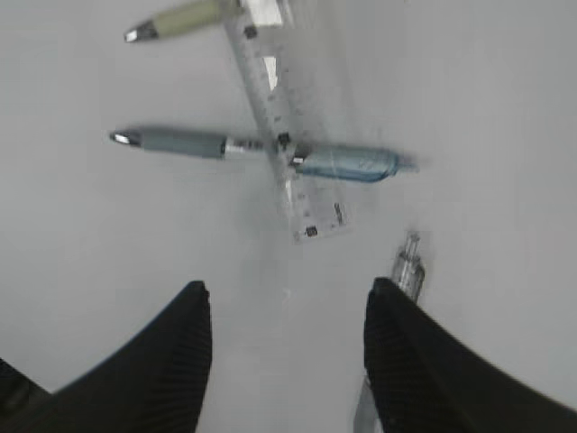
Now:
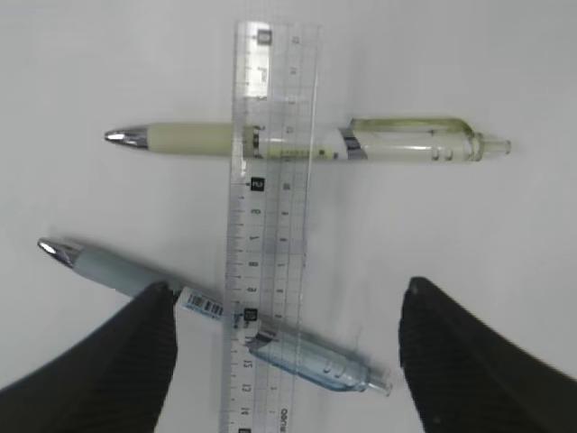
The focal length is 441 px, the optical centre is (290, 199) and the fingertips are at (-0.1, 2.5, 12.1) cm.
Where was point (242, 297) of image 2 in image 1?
[272, 126]
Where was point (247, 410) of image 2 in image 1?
[307, 213]
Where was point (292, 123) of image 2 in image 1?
out of view
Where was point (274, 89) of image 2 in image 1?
out of view
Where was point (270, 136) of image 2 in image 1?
out of view
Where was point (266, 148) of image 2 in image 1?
out of view
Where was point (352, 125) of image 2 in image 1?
out of view
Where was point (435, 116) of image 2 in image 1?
out of view
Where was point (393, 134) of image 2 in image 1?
out of view
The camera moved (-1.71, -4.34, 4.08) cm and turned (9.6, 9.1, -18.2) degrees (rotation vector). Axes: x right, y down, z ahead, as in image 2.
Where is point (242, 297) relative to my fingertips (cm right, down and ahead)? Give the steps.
Same point in image 1: (272, 126)
Lens distortion: small
Without the rotation = (272, 126) rotated by (-9.6, -9.1, 18.2) degrees = (215, 186)
Parallax in y = 186 - 297 = -111 px
Pixels from centre = 186 - 199 = -13 px
Depth = (focal length * move down - pixels from centre * move ahead) / parallax = (441 * (-4.34) - (-13) * 4.08) / (-111) = (-1913.94 - (-53.04)) / (-111) = -1860.9 / (-111) = 16.8 cm
Right of the camera = (x - centre x) * depth / focal length = (242 - 290) * 16.8 / 441 = -1.8 cm
Down from the camera = (y - centre y) * depth / focal length = (297 - 199) * 16.8 / 441 = 3.7 cm
From the fingertips = (right, down, depth) - fingertips = (-1.8, 3.7, 16.8) - (-0.1, 2.5, 12.1) = (-1.7, 1.2, 4.7) cm
Between the fingers? no
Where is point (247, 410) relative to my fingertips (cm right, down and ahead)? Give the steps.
Same point in image 1: (307, 213)
Lens distortion: small
Without the rotation = (307, 213) rotated by (-9.6, -9.1, 18.2) degrees = (220, 281)
Parallax in y = 281 - 410 = -129 px
Pixels from centre = 281 - 199 = 82 px
Depth = (focal length * move down - pixels from centre * move ahead) / parallax = (441 * (-4.34) - 82 * 4.08) / (-129) = (-1913.94 - 334.56) / (-129) = -2248.5 / (-129) = 17.4 cm
Right of the camera = (x - centre x) * depth / focal length = (247 - 290) * 17.4 / 441 = -1.7 cm
Down from the camera = (y - centre y) * depth / focal length = (410 - 199) * 17.4 / 441 = 8.3 cm
From the fingertips = (right, down, depth) - fingertips = (-1.7, 8.3, 17.4) - (-0.1, 2.5, 12.1) = (-1.6, 5.8, 5.3) cm
Between the fingers? no
